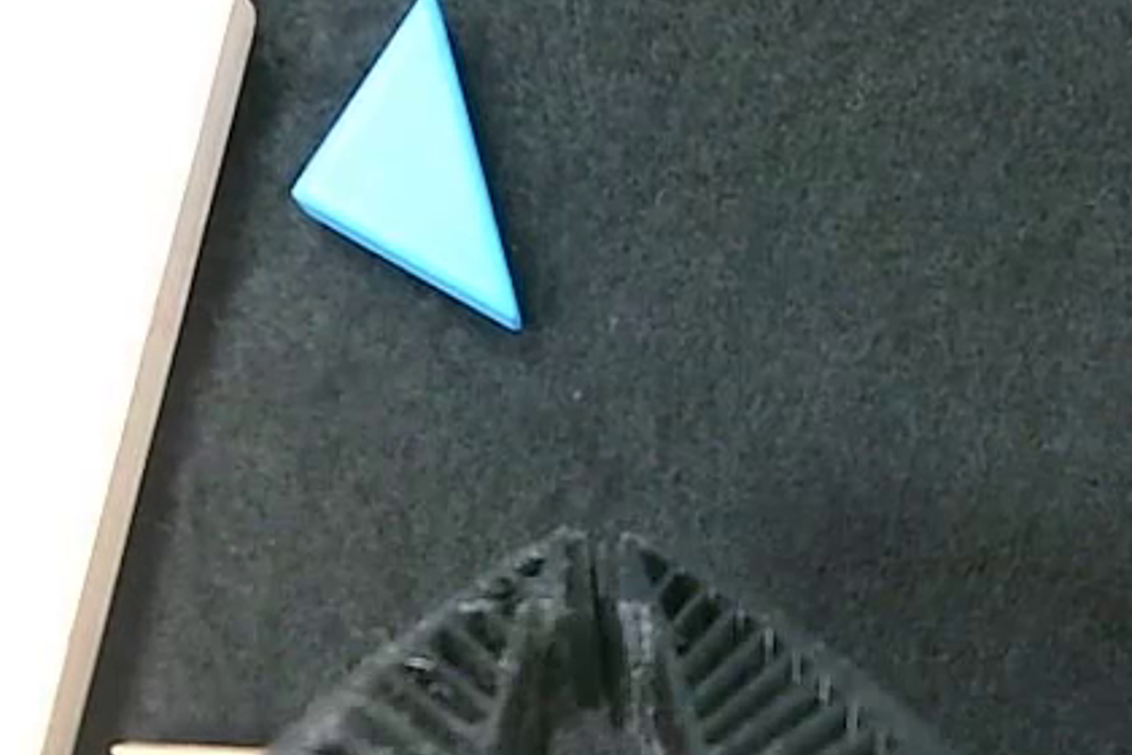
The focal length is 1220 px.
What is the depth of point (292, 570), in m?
0.16
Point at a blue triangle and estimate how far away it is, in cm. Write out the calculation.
Location: (416, 171)
Opposite edges: (297, 205), (482, 157)
Apparent size = sqrt((482 - 297)**2 + (205 - 157)**2) = 191 px
True size ~ 2.5 cm
Depth = focal length * true size / apparent size = 1220 * 2.5 / 191 = 16.0 cm
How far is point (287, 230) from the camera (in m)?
0.17
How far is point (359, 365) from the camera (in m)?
0.16
